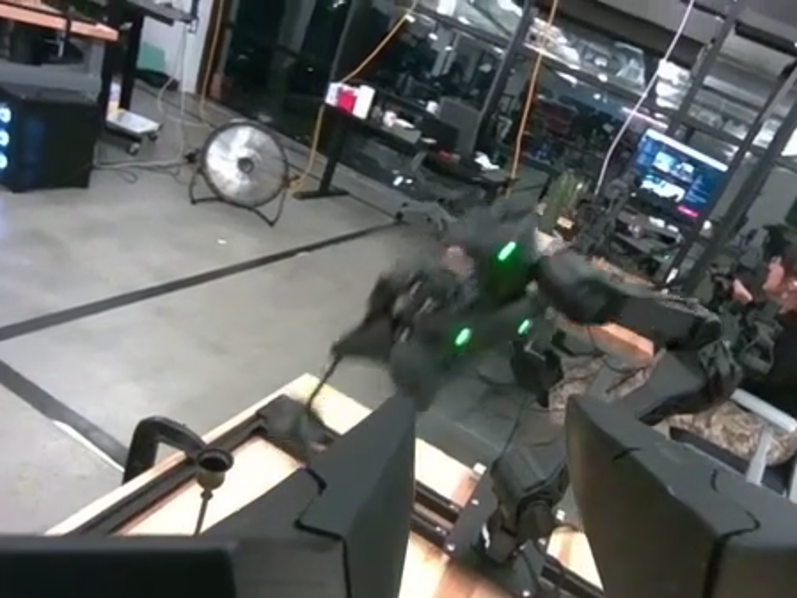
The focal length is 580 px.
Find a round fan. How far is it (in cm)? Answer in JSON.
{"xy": [244, 162], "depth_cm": 390.8}
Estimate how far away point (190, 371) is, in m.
2.312
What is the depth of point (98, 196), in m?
3.442
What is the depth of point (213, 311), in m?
2.803
